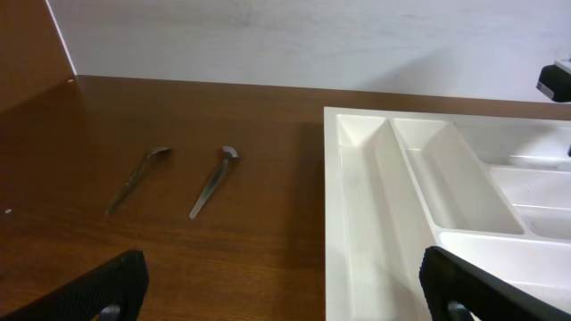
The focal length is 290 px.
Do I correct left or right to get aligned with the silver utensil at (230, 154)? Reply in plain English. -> Left, judging by the image.
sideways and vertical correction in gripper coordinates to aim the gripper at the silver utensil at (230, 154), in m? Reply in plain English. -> It's 0.080 m left and 0.101 m down in the gripper's frame.
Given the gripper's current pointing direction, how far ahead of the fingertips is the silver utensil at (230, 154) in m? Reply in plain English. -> Approx. 0.303 m.
